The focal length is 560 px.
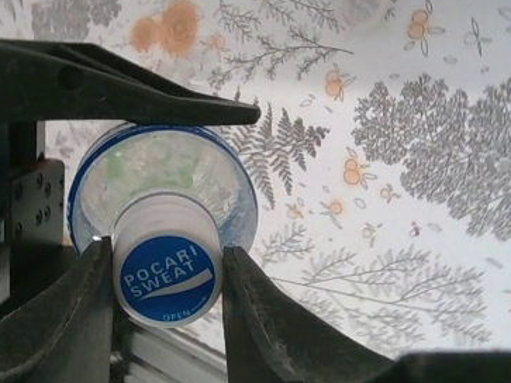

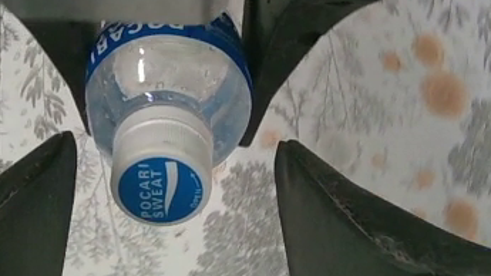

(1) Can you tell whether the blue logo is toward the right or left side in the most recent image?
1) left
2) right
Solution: 1
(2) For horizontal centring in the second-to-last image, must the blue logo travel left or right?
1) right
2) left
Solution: 1
